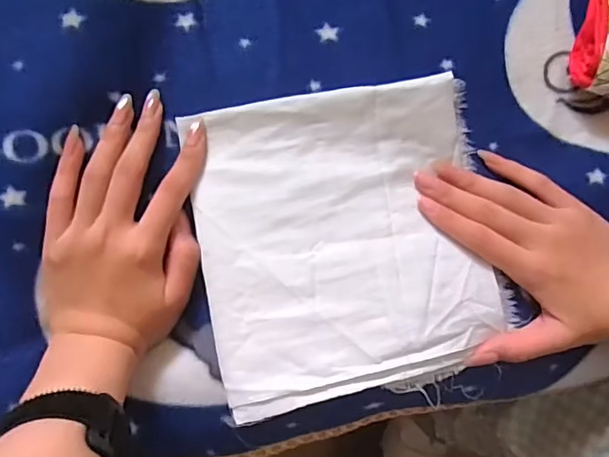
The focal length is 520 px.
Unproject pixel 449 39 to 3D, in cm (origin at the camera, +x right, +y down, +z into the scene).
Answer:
(10.4, -13.6, 37.0)

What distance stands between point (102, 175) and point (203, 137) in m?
0.07

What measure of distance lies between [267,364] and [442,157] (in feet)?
0.60

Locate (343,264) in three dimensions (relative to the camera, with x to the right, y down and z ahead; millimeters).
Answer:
(26, 23, 341)

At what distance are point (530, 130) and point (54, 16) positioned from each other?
32.3 centimetres

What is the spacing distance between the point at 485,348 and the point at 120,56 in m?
0.30

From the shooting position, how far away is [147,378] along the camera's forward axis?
1.176 feet

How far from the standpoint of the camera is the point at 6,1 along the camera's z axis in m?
0.32

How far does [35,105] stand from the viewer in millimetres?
326

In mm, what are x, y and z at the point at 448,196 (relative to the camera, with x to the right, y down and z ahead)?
(98, -22, 349)

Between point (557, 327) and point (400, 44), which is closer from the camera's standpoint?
point (557, 327)

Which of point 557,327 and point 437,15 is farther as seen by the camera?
point 437,15

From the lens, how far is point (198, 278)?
343mm

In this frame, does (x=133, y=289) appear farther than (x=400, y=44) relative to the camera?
No

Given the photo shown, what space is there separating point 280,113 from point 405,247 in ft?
0.40

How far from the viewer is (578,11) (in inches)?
14.52

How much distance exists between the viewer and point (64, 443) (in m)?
0.24

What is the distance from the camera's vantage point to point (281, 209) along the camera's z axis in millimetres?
345

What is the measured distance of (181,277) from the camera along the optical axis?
0.34 meters

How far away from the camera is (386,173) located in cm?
35.7

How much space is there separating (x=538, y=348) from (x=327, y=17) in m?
0.27
